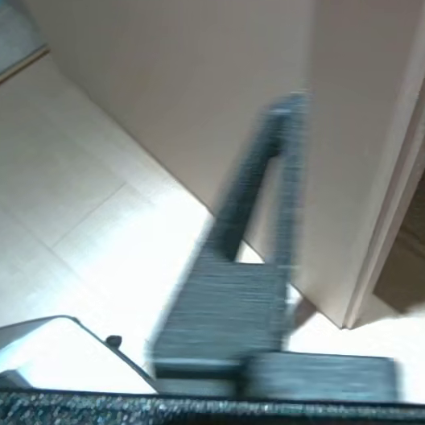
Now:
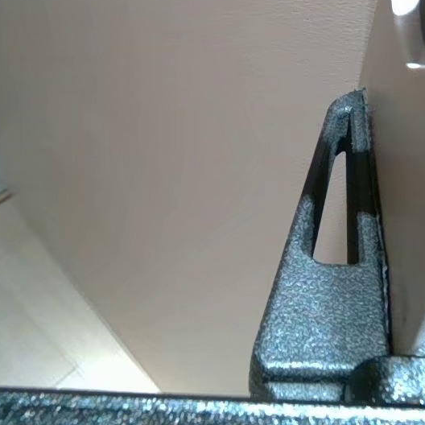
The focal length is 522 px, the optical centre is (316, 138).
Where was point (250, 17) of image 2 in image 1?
out of view
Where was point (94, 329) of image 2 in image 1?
[138, 156]
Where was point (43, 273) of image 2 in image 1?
[86, 112]
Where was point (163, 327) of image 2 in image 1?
[199, 105]
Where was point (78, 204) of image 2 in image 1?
[119, 10]
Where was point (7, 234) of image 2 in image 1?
[49, 83]
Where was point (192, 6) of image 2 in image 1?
out of view
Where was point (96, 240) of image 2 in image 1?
[137, 43]
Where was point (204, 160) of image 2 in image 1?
out of view
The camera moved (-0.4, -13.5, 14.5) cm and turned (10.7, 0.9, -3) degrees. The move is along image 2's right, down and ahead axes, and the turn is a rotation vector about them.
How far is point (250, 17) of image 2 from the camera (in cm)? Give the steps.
Same point in image 1: out of view, so can't triangulate
Estimated depth ≈ 20.1 cm
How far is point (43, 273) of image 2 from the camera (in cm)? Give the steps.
Same point in image 1: (86, 112)
Lens distortion: small
With the camera's turn undone = (86, 112) rotated by (-10.7, -0.9, 3) degrees = (74, 198)
Parallax in y = 198 - 273 = -75 px
Pixels from centre = 198 - 138 = 60 px
Depth = (focal length * move down - pixels from centre * move ahead) / parallax = (522 * (-13.5) - 60 * 14.5) / (-75) = (-7047 - 870) / (-75) = -7917 / (-75) = 105.6 cm
